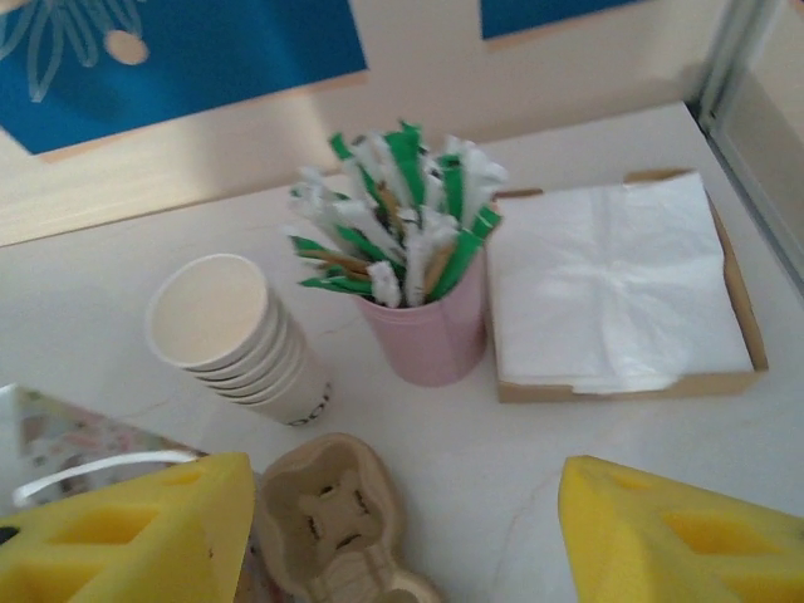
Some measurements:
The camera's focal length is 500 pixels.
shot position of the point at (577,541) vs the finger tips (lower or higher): lower
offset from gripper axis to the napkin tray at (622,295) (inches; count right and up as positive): [8, -5]
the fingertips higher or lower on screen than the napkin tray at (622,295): lower
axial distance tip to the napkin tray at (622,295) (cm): 33
